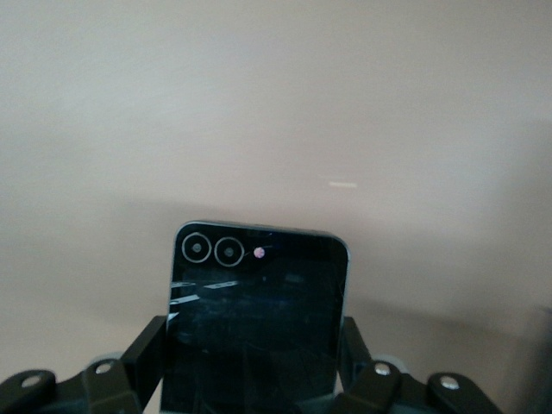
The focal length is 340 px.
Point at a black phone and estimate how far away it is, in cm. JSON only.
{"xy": [255, 318], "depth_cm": 13.5}
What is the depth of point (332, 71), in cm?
21.3
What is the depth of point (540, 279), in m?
0.236
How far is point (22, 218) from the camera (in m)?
0.215
